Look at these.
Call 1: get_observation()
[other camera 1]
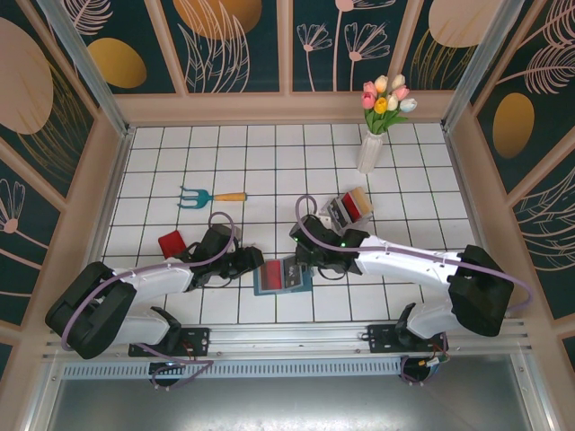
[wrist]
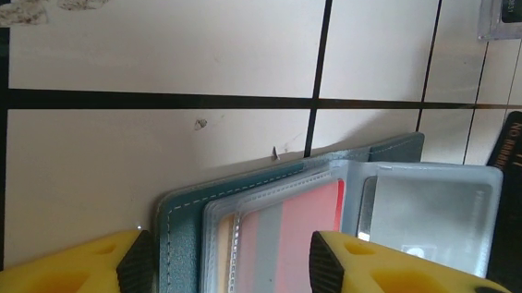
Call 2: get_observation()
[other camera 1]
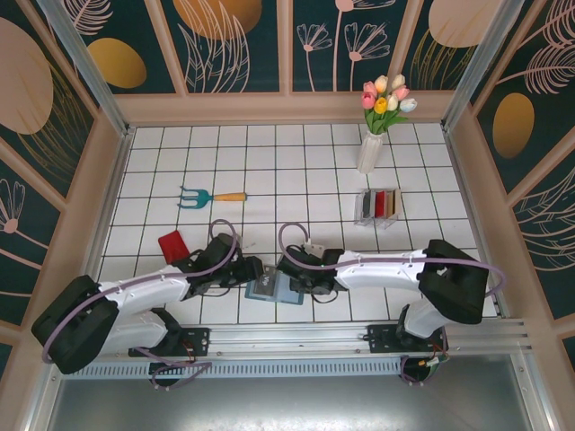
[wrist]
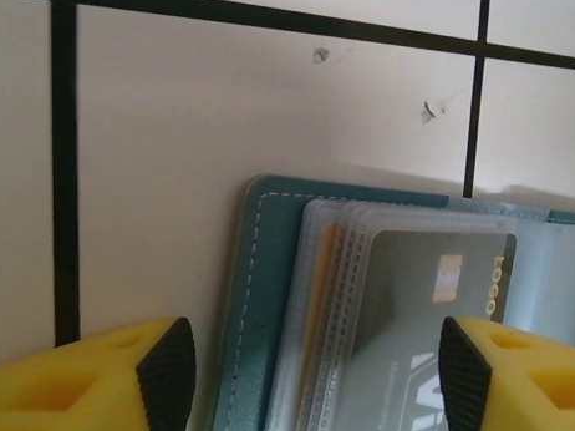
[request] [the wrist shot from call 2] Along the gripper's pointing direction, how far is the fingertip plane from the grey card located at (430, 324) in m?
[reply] 0.011 meters
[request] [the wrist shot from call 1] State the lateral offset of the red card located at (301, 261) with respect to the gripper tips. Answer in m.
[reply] 0.025 meters to the right
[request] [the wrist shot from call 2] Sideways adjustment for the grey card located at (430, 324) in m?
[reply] 0.025 meters to the right
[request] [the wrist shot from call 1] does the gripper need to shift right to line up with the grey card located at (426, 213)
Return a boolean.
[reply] true
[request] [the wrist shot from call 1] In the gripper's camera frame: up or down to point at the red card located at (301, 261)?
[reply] down
